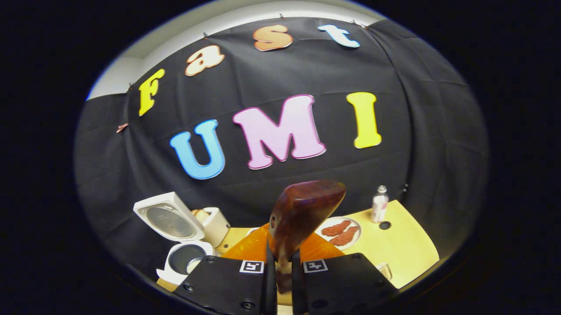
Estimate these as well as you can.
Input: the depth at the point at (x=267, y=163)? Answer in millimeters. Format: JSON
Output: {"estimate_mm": 645}
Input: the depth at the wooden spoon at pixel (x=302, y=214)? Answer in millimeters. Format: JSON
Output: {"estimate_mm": 58}
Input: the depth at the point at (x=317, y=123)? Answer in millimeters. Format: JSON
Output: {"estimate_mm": 595}
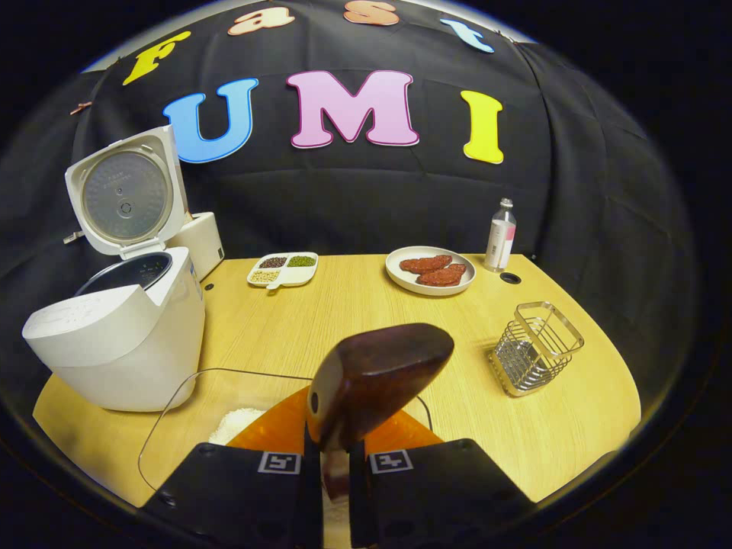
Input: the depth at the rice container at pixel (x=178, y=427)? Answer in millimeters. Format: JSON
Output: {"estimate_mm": 174}
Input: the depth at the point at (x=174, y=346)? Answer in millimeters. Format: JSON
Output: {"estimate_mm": 207}
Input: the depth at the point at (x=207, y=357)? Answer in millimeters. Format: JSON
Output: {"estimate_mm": 299}
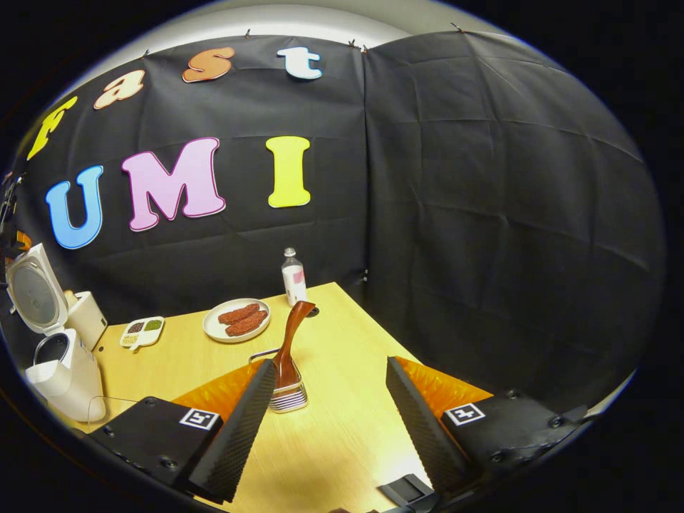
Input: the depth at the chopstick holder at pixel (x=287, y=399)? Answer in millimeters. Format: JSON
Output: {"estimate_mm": 291}
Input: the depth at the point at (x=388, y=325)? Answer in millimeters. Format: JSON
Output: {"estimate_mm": 1121}
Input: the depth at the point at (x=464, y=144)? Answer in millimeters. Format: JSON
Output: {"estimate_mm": 665}
